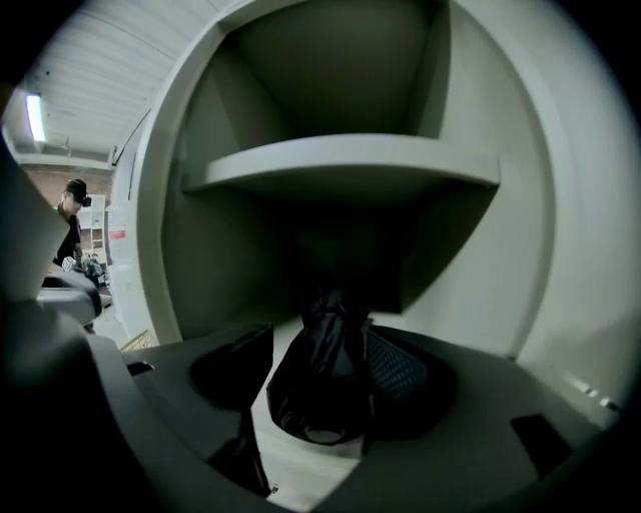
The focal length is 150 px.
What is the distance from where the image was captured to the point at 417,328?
188 millimetres

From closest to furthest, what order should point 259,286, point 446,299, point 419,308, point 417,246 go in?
point 446,299
point 419,308
point 417,246
point 259,286

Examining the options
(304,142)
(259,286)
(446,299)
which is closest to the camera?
(304,142)

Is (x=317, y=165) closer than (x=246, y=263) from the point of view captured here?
Yes

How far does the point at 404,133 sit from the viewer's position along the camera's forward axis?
10.76 inches

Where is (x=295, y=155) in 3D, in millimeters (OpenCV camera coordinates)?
(-17, -67, 92)

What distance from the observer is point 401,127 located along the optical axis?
284 mm

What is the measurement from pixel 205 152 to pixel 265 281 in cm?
24.4

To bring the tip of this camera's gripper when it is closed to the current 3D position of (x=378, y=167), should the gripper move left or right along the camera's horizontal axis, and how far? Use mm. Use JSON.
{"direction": "right", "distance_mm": 43}

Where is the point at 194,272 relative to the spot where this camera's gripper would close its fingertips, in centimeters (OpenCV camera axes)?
(-14.0, -3.2, 3.9)

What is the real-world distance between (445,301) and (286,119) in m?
0.467

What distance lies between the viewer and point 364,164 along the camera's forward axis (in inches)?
3.36

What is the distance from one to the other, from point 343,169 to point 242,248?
0.203m

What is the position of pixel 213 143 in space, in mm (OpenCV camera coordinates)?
(-132, -136, 138)

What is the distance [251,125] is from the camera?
7.64 inches

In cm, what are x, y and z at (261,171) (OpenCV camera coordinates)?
(-4.5, -6.2, 10.1)

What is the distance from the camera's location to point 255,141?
8.49 inches

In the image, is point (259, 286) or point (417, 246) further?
point (259, 286)

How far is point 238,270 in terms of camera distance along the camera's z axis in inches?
8.75

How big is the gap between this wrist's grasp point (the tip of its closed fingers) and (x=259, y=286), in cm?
20.7

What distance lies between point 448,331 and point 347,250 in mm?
325

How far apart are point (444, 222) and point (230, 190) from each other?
283 mm

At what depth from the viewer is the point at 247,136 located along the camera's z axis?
19.4cm

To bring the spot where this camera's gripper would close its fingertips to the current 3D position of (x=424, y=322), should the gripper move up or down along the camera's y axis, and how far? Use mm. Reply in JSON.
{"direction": "down", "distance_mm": 38}

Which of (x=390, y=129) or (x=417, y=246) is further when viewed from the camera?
(x=390, y=129)

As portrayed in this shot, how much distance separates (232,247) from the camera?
208 millimetres

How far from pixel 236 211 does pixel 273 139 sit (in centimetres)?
18.6
